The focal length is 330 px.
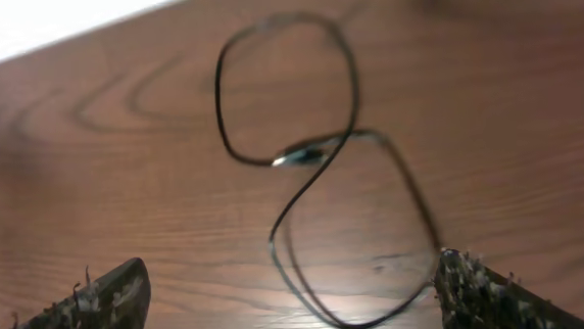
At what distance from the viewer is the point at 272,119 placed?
0.34m

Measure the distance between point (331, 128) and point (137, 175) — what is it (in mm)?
233

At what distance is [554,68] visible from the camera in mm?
267

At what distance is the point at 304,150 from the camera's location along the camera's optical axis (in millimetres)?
325

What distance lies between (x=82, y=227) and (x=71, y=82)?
0.609 feet

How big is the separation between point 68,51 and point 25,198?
0.21m

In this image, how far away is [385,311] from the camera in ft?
0.98

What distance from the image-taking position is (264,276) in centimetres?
33.4

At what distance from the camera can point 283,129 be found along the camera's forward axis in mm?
332

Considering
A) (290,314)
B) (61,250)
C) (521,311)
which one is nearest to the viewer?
(521,311)

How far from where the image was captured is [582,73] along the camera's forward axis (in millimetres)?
262

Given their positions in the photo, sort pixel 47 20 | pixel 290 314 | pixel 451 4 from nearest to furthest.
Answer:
pixel 451 4 → pixel 290 314 → pixel 47 20

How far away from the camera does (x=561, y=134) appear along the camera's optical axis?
26.4 cm

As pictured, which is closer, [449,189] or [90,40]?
[449,189]

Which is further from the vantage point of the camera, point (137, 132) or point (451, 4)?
point (137, 132)

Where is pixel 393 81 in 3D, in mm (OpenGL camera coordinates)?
(92, 75, -302)

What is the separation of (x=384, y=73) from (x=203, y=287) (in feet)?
0.94

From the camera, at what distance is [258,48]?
0.34 metres

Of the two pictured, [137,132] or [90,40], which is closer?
[137,132]

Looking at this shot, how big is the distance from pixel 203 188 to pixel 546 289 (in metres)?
0.32

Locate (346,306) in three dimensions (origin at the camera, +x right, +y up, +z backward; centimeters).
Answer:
(5.1, -13.3, -30.9)

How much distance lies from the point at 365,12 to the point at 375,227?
0.652 feet

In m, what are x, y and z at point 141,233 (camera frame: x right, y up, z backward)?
(-0.176, -0.080, -0.379)
